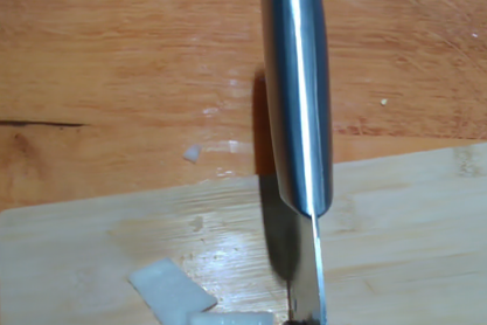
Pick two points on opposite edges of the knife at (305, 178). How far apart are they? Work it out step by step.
Physical span ≈ 1.8 cm
Endpoints: (278, 180), (331, 177)
Span in the image = √((331 − 278)² + (180 − 177)²) = 53 px
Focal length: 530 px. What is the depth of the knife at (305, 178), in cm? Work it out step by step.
Distance = focal length × physical span ÷ span in the image = 530 × 1.8 ÷ 53 = 18.0 cm
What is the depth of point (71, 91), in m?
0.306
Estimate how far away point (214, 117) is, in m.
0.298
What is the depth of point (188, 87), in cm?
30.3
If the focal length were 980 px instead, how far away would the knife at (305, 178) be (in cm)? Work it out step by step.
Distance = focal length × physical span ÷ span in the image = 980 × 1.8 ÷ 53 = 33.3 cm
